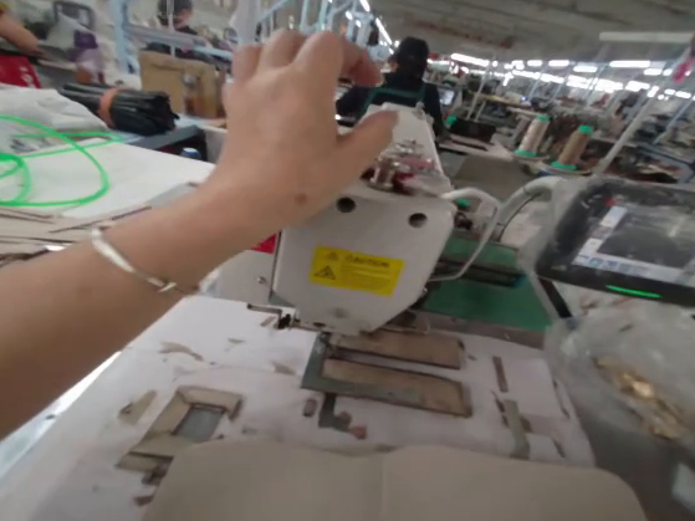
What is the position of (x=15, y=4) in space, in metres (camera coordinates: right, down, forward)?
(-1.841, -1.883, 2.374)

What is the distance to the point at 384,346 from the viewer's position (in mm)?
428

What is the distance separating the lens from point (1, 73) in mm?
1956

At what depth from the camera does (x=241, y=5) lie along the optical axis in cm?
182.3

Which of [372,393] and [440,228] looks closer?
[440,228]

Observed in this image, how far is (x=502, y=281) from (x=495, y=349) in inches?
7.12

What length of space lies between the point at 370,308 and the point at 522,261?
0.702 ft

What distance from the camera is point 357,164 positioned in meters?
0.20

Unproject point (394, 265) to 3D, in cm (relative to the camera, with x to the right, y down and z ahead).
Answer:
(3.3, 0.6, 27.5)

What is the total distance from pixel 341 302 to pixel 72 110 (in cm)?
122.2

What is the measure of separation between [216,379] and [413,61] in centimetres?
220.3

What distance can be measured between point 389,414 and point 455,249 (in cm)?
51.7

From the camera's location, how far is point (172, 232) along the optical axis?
17.0 cm

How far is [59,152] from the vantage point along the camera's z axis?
0.82m

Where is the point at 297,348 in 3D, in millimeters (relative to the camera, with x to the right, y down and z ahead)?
(-54, 129, 431)

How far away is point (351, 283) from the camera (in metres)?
0.29

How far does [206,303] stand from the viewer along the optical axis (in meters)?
0.47

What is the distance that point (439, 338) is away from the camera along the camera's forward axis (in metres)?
0.45

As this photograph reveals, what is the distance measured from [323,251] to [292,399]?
20.5 centimetres
